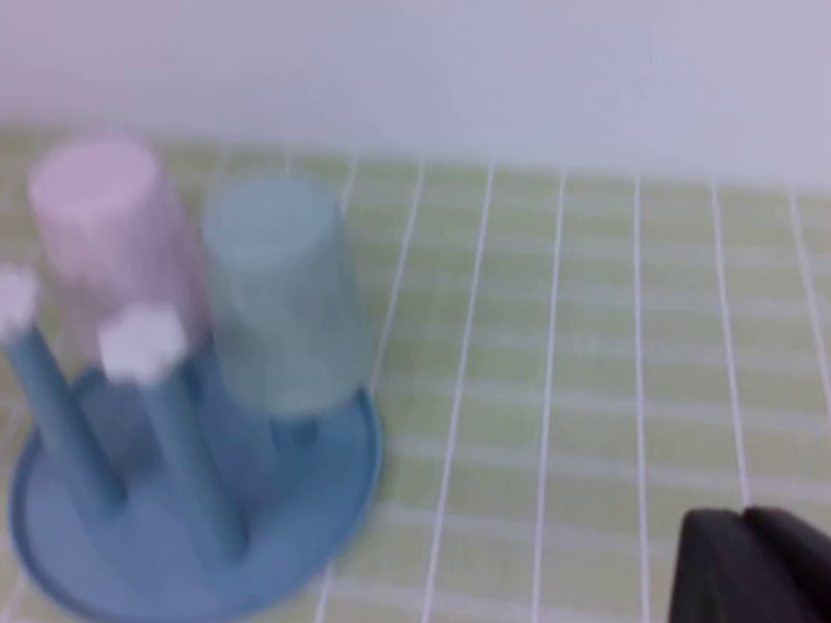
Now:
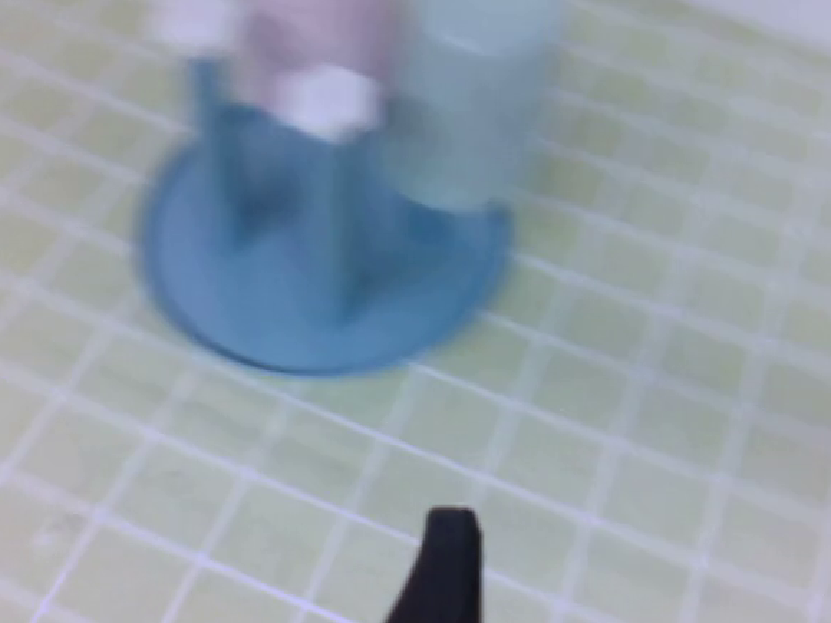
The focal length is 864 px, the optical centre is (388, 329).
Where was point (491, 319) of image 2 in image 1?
[384, 505]
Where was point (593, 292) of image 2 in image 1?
[474, 454]
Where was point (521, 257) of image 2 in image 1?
[400, 439]
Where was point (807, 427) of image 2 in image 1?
hidden
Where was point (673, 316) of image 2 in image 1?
[554, 459]
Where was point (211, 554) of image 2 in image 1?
out of view
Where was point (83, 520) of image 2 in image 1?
out of view
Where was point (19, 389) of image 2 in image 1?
out of view
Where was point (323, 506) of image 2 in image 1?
out of view
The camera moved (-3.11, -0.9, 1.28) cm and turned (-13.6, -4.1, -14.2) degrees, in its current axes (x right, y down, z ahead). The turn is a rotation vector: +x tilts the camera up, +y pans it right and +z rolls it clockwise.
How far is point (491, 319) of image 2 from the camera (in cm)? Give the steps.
Match in image 1: (384, 505)
Lens distortion: small
Without the rotation = (384, 505) rotated by (13.6, 4.1, 14.2) degrees = (428, 301)
Disparity in x = 428 - 491 = -63 px
Pixels from centre = 428 - 388 = 40 px
Depth = (focal length * move right - pixels from centre * move ahead) / disparity = (864 * (-3.11) - 40 * 1.28) / (-63) = (-2687.04 - 51.2) / (-63) = -2738.24 / (-63) = 43.5 cm
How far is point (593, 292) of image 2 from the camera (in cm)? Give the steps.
Match in image 1: (474, 454)
Lens distortion: small
Without the rotation = (474, 454) rotated by (13.6, 4.1, 14.2) degrees = (528, 275)
Disparity in x = 528 - 593 = -65 px
Pixels from centre = 528 - 388 = 140 px
Depth = (focal length * move right - pixels from centre * move ahead) / disparity = (864 * (-3.11) - 140 * 1.28) / (-65) = (-2687.04 - 179.2) / (-65) = -2866.24 / (-65) = 44.1 cm
